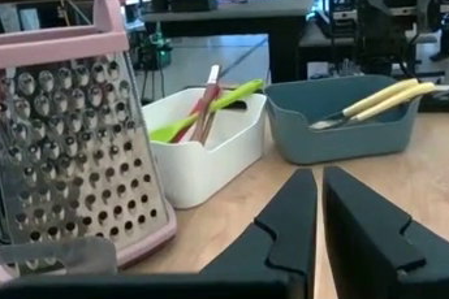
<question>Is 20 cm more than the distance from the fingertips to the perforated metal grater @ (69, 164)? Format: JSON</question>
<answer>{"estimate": false}</answer>
